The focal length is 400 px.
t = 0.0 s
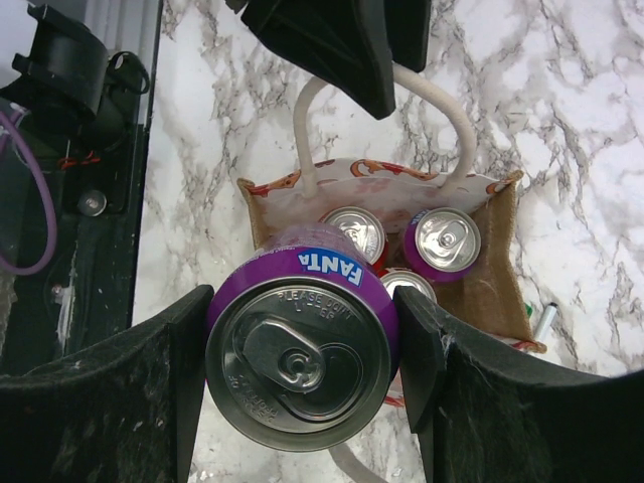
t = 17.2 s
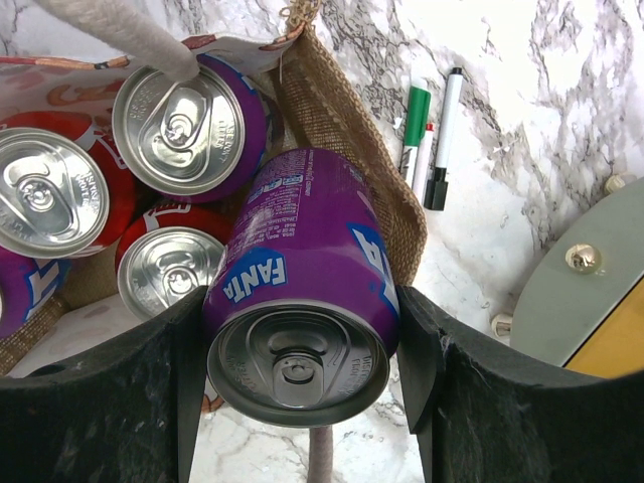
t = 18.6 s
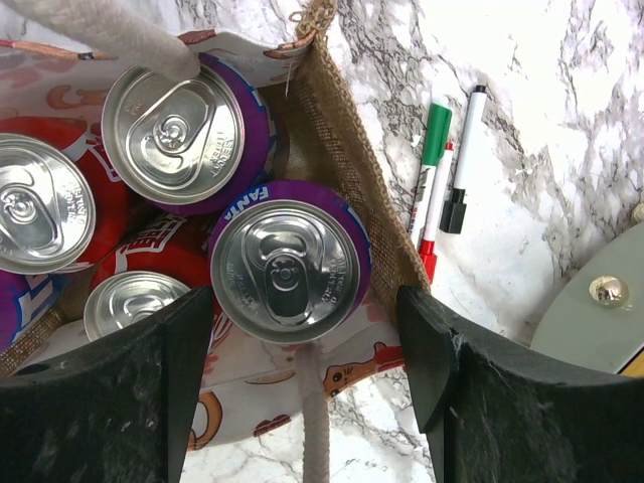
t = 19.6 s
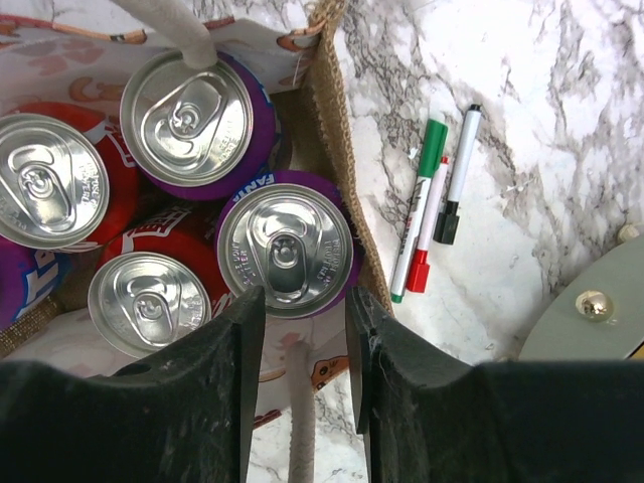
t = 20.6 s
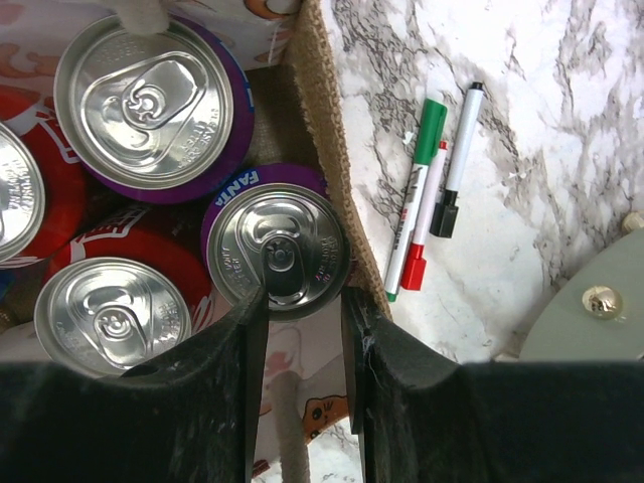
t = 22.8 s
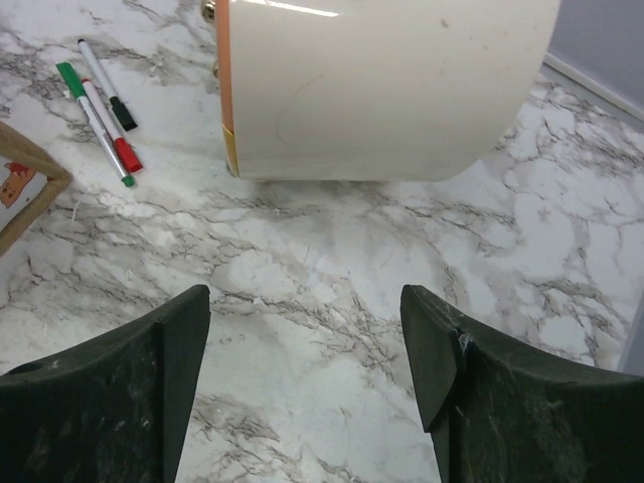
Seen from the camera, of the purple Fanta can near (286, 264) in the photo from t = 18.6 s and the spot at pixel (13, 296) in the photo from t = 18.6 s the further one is the spot at pixel (13, 296) in the photo from t = 18.6 s.
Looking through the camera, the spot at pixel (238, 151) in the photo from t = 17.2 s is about 0.165 m away.
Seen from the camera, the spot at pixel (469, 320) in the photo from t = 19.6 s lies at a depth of 0.337 m.
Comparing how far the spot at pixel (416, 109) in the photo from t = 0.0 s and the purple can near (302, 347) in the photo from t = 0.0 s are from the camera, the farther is the spot at pixel (416, 109) in the photo from t = 0.0 s.
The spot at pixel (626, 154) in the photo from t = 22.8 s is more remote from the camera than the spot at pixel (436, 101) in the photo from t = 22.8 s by 0.255 m.
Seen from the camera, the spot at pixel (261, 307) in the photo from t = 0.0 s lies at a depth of 0.113 m.
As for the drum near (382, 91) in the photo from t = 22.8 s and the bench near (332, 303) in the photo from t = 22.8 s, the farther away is the bench.
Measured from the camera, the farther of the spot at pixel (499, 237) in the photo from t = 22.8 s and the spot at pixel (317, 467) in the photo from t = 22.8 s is the spot at pixel (499, 237) in the photo from t = 22.8 s.
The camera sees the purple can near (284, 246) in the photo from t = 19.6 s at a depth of 0.153 m.
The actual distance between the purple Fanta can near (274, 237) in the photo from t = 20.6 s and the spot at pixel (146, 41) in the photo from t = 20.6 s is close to 0.074 m.
